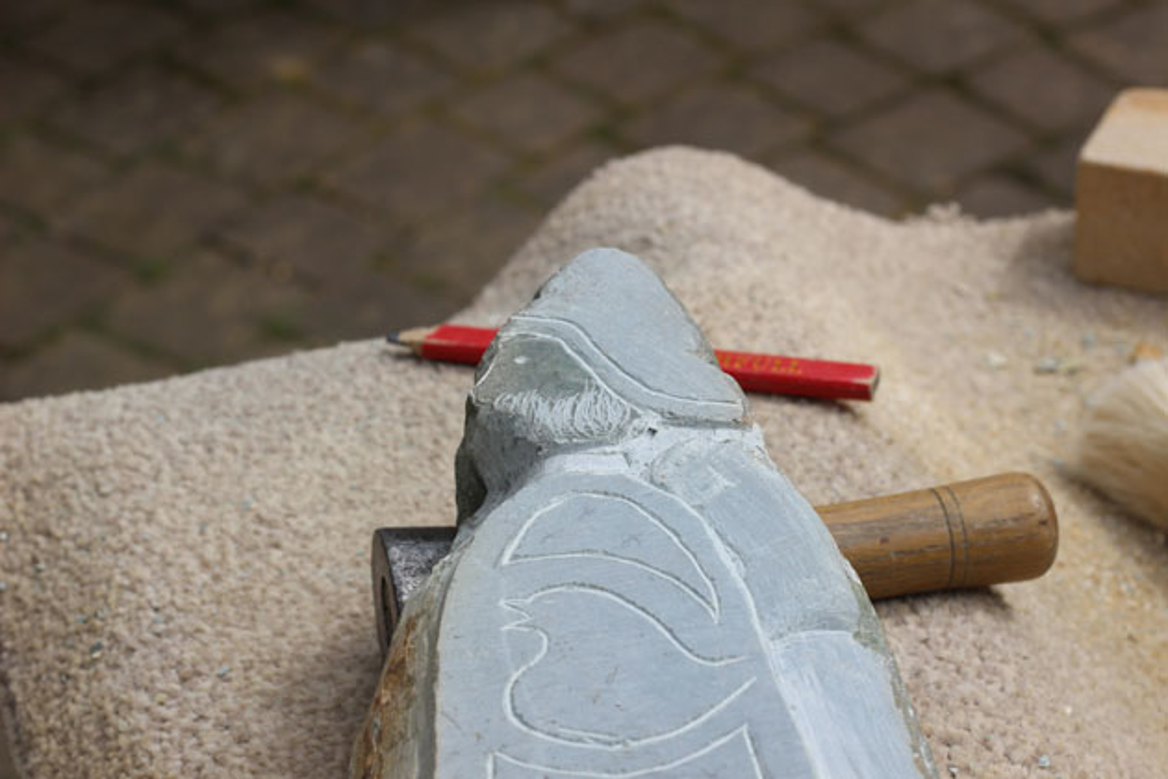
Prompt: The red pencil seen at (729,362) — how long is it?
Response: 17.0 centimeters

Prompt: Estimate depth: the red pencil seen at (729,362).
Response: 80.2 centimeters

